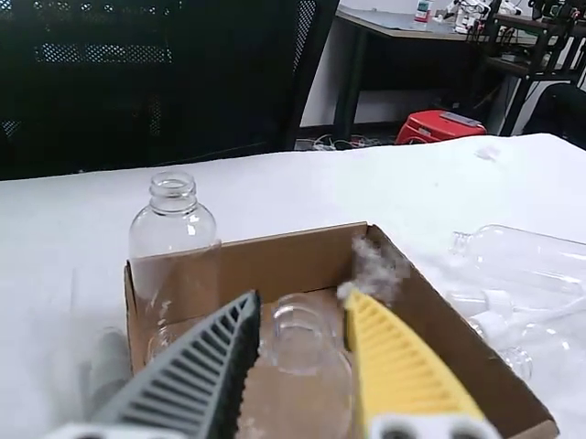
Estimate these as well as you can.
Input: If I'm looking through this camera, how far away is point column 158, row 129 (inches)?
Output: Depth: 22.5 in.
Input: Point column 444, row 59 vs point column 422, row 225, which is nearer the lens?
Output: Should be point column 422, row 225.
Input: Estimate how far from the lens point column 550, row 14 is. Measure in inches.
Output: 55.4 in from the camera.
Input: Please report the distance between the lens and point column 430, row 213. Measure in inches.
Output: Maybe 15.6 in.
